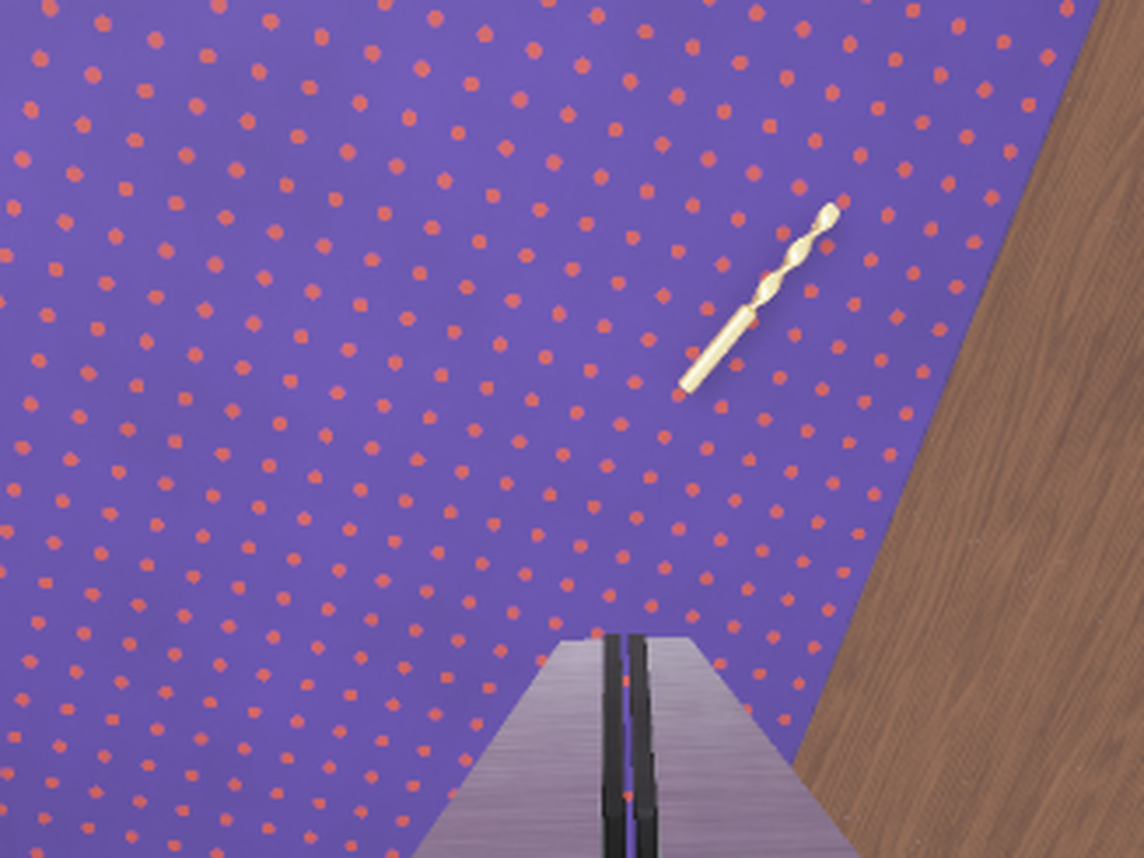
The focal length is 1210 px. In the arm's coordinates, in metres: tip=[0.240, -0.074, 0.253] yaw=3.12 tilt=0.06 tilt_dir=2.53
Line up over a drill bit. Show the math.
Drill bit: at (750, 309)
Where the gripper would land: (572, 259)
Offset right in the picture ≈ 0.049 m
Offset up in the picture ≈ -0.015 m
Picture right, in the arm's axes = (cos(yaw), sin(yaw)) = (cos(3.12), sin(3.12)) = (-1.000, 0.022)
Picture up, in the arm's axes = (-sin(yaw), cos(yaw)) = (-0.022, -1.000)
Move = offset right * picture right + offset up * picture up = 0.049 * (-1.000, 0.022) + (-0.015) * (-0.022, -1.000) = (-0.049, 0.016) m
Target = tip + move = (0.240, -0.074) + (-0.049, 0.016) = (0.191, -0.058) m
Distance to move = sqrt((-0.049)^2 + 0.016^2) = 0.052 m
Lined up already (within 0.02 m)? 0.052 >= 0.02, so no
